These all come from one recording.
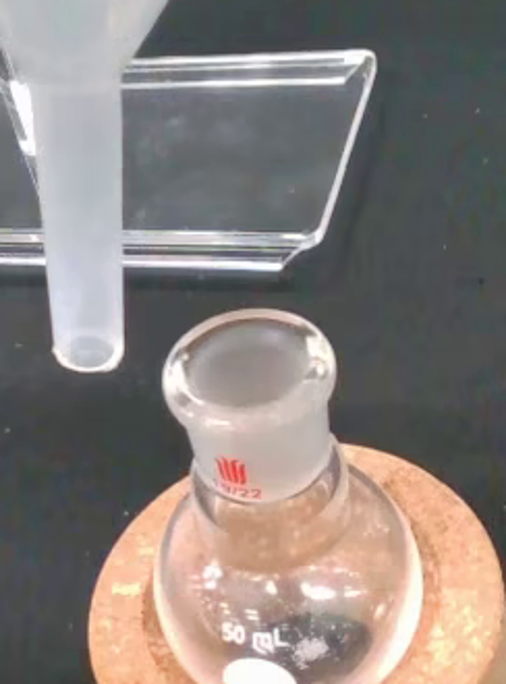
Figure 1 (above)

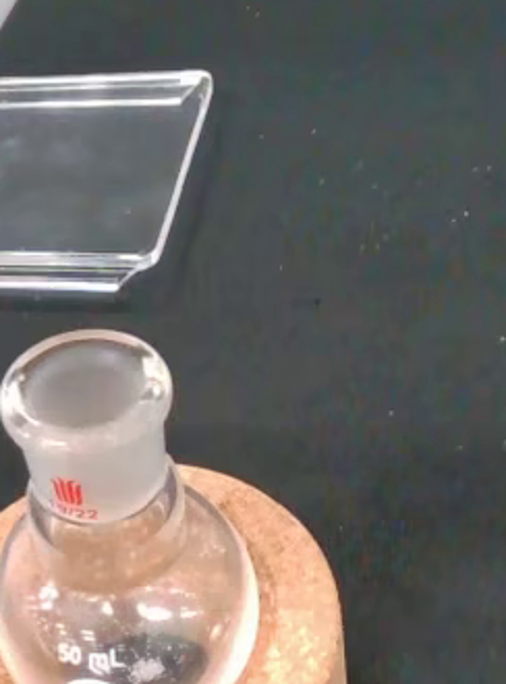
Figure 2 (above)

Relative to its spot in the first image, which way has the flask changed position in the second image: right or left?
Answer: left
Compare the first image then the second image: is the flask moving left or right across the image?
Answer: left
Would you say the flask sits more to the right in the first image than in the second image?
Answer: yes
